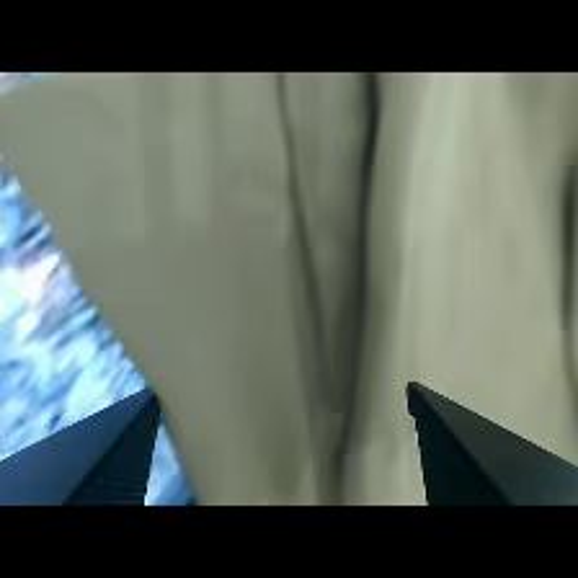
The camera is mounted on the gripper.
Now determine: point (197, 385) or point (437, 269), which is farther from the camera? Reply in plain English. It's point (437, 269).
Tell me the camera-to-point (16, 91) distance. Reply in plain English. 6.0 inches, roughly.
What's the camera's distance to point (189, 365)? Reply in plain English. Estimated at 7.0 inches.
